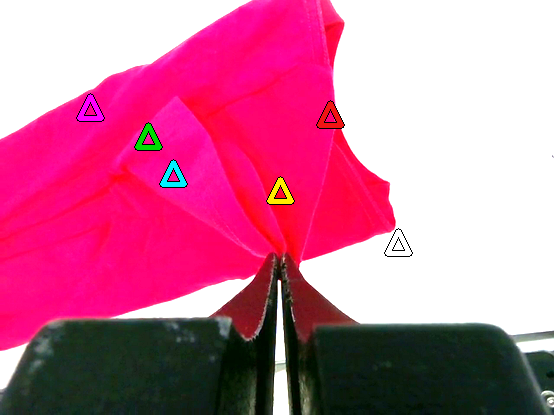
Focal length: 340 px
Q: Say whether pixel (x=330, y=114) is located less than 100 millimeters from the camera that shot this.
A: No.
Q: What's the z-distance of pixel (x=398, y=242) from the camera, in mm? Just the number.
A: 294
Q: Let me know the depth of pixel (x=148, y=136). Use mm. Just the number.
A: 285
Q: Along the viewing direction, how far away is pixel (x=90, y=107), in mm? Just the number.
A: 301
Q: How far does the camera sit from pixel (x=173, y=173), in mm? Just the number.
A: 290
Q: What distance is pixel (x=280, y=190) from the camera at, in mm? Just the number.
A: 276
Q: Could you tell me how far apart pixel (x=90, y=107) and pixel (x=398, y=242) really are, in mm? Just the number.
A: 297
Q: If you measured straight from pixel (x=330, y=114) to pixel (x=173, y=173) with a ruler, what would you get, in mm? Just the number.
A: 140
